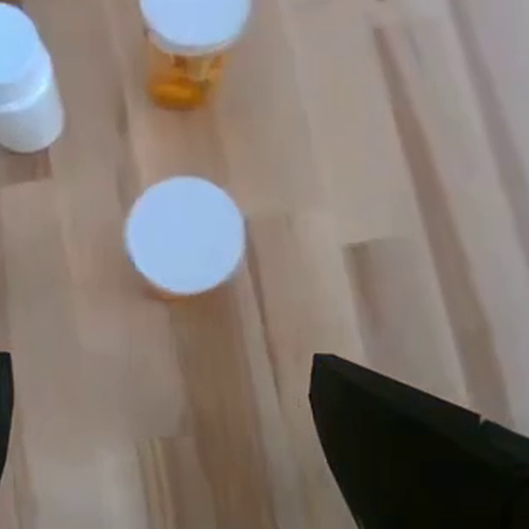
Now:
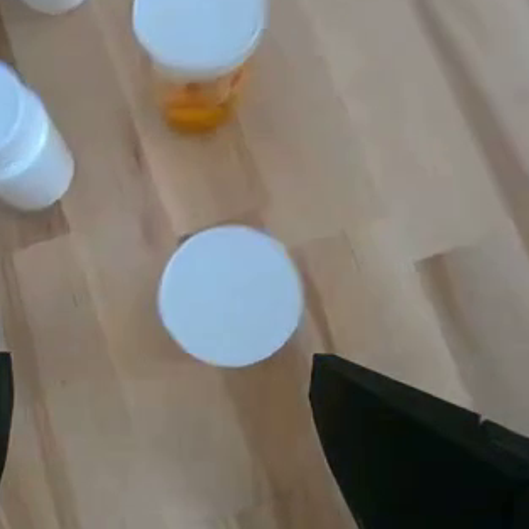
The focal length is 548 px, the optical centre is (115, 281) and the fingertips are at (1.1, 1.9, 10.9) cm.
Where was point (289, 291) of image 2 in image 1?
[234, 234]
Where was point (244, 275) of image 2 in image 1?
[199, 216]
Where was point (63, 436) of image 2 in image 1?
[21, 357]
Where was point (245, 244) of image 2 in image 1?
[204, 192]
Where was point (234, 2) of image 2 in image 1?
out of view
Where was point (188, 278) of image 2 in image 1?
[155, 213]
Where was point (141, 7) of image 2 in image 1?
out of view
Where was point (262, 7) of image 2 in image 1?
out of view
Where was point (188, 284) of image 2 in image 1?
[154, 218]
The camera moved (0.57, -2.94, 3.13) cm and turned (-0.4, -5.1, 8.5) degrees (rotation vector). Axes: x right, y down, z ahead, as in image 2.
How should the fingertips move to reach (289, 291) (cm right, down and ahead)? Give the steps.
Same point in image 1: (234, 234)
Lens distortion: small
Without the rotation = (234, 234) rotated by (0.4, 5.1, -8.5) degrees = (277, 208)
Disparity in y = 208 - 291 = -83 px
Pixels from centre = 208 - 281 = -73 px
Depth = (focal length * move down - pixels from centre * move ahead) / disparity = (548 * (-2.94) - (-73) * 3.13) / (-83) = (-1611.12 - (-228.49)) / (-83) = -1382.63 / (-83) = 16.7 cm
Right of the camera = (x - centre x) * depth / focal length = (289 - 115) * 16.7 / 548 = 5.3 cm
Down from the camera = (y - centre y) * depth / focal length = (291 - 281) * 16.7 / 548 = 0.3 cm
From the fingertips = (right, down, depth) - fingertips = (5.3, 0.3, 16.7) - (1.1, 1.9, 10.9) = (4.2, -1.6, 5.8) cm
Between the fingers? no
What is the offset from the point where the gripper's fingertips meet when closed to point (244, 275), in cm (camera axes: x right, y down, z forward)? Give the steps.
Same point in image 1: (199, 216)
Lens distortion: small
Without the rotation = (199, 216) rotated by (0.4, 5.1, -8.5) degrees = (239, 195)
Disparity in y = 195 - 275 = -80 px
Pixels from centre = 195 - 281 = -86 px
Depth = (focal length * move down - pixels from centre * move ahead) / disparity = (548 * (-2.94) - (-86) * 3.13) / (-80) = (-1611.12 - (-269.18)) / (-80) = -1341.94 / (-80) = 16.8 cm
Right of the camera = (x - centre x) * depth / focal length = (244 - 115) * 16.8 / 548 = 4.0 cm
Down from the camera = (y - centre y) * depth / focal length = (275 - 281) * 16.8 / 548 = -0.2 cm
From the fingertips = (right, down, depth) - fingertips = (4.0, -0.2, 16.8) - (1.1, 1.9, 10.9) = (2.9, -2.1, 5.9) cm
Between the fingers? no
